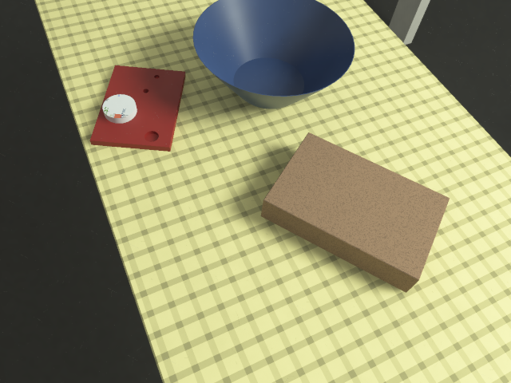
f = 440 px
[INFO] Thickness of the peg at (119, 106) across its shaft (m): 0.05
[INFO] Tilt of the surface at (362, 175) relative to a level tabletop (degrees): 0
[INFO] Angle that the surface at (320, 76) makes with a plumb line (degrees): 35
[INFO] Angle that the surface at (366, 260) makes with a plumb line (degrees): 0
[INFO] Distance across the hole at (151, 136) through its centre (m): 0.02
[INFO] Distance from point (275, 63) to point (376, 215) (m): 0.35
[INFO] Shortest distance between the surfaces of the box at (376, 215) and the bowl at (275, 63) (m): 0.05
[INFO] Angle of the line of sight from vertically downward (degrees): 33
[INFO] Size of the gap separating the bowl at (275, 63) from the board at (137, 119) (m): 0.06
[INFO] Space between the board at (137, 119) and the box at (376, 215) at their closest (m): 0.17
